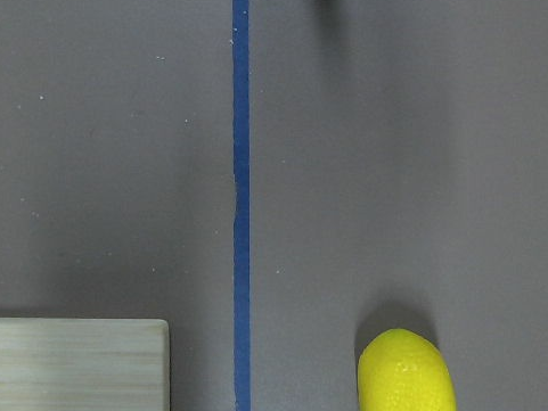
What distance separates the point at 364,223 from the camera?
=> 327 mm.
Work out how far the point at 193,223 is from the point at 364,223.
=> 107 mm.
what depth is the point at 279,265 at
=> 329 mm.
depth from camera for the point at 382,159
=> 326 mm.
